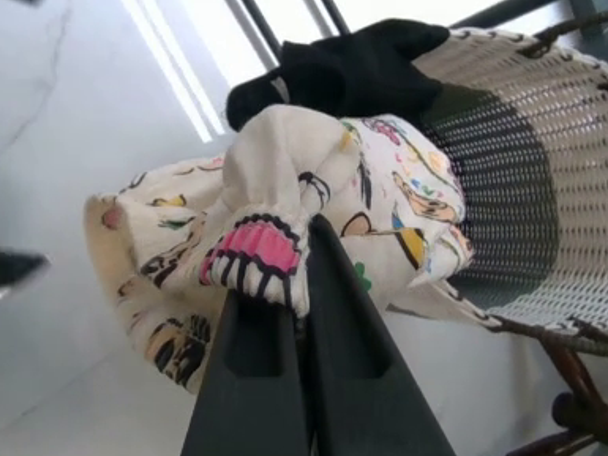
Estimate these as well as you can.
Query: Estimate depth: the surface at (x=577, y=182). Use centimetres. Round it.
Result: Estimated at 80 centimeters.
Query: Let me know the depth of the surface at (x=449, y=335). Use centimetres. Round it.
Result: Roughly 115 centimeters.
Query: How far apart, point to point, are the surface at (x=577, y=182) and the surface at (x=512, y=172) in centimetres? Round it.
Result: That's roughly 10 centimeters.
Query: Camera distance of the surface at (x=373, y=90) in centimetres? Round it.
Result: 46 centimeters from the camera.
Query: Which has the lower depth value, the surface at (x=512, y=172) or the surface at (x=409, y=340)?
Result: The surface at (x=512, y=172), I think.
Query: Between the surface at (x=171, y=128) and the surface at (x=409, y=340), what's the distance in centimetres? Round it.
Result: Roughly 65 centimeters.
